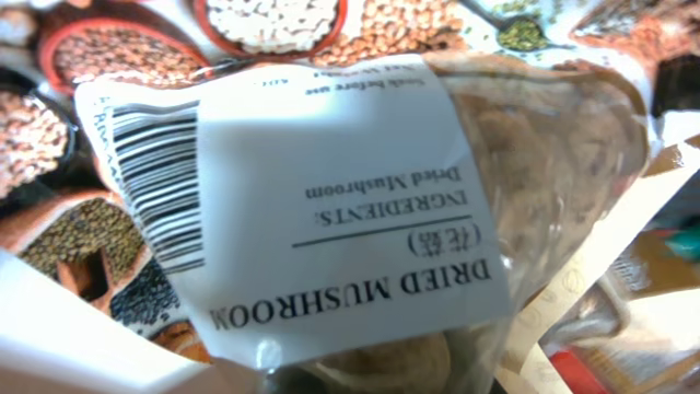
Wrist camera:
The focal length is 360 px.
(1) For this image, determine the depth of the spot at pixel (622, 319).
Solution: The spot at pixel (622, 319) sits about 31.8 centimetres away.
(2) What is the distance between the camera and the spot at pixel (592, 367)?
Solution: Maybe 32.2 centimetres.
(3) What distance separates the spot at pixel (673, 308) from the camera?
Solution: Close to 31.0 centimetres.
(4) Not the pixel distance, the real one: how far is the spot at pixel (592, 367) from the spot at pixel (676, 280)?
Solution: roughly 10.8 centimetres
